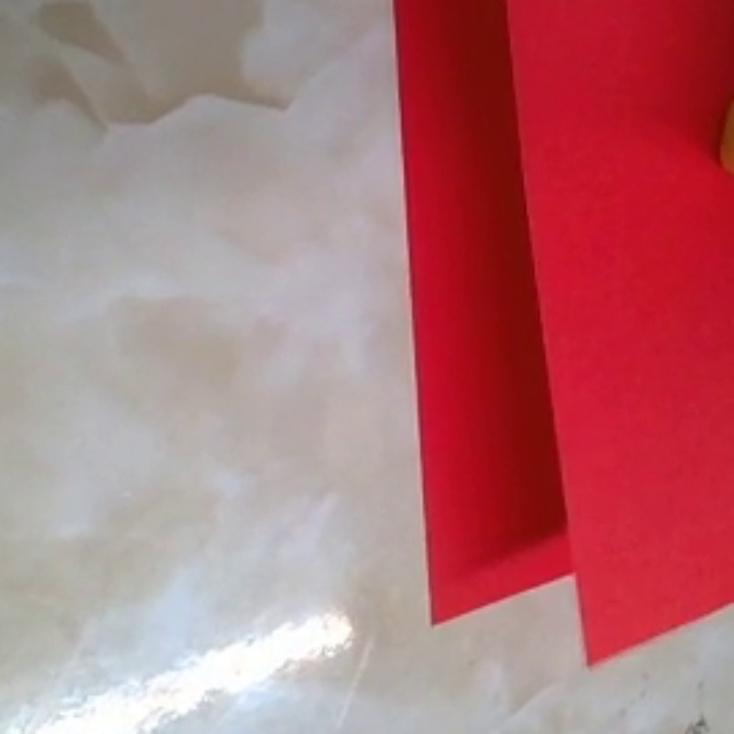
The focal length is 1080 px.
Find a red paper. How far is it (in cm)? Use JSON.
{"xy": [601, 320], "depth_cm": 20.9}
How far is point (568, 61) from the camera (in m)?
0.203
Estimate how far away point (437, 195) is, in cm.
21.6
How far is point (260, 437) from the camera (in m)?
0.192
